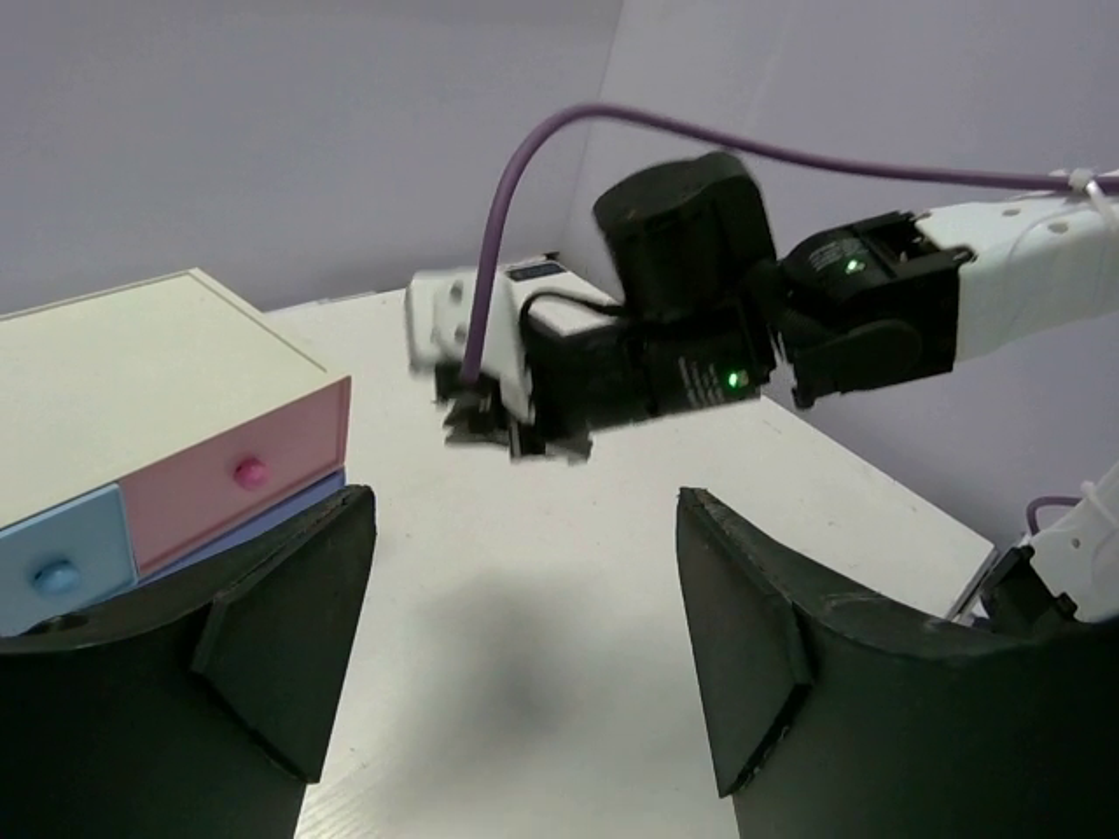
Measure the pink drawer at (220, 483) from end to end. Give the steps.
Real size ≈ 14.5 cm
Endpoints: (130, 529), (347, 421)
Size in pixels = √((347 − 130)² + (529 − 421)²) = 242 px
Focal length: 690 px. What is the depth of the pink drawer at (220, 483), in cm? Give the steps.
Distance = focal length × real size / size in pixels = 690 × 14.5 / 242 = 41.3 cm
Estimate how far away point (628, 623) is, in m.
0.541
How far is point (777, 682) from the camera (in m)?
0.081
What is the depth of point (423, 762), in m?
0.421
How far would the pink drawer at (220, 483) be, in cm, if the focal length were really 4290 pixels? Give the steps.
Distance = focal length × real size / size in pixels = 4290 × 14.5 / 242 = 257.0 cm
